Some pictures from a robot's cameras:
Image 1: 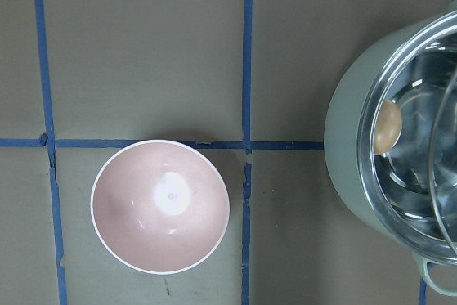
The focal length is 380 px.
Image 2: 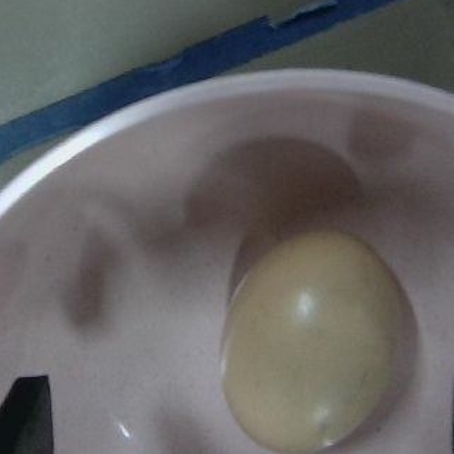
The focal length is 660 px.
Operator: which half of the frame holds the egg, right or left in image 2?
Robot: right
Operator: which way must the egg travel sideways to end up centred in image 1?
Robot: left
